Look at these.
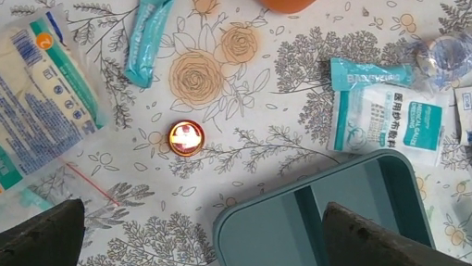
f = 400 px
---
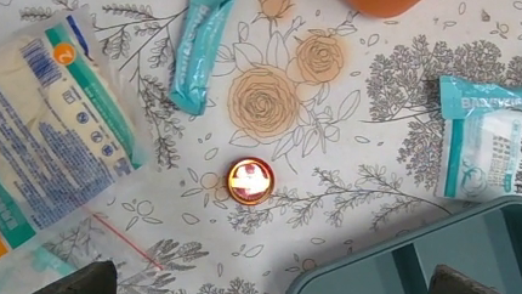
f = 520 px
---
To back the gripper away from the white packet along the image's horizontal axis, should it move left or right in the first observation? Left
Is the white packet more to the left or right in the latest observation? Right
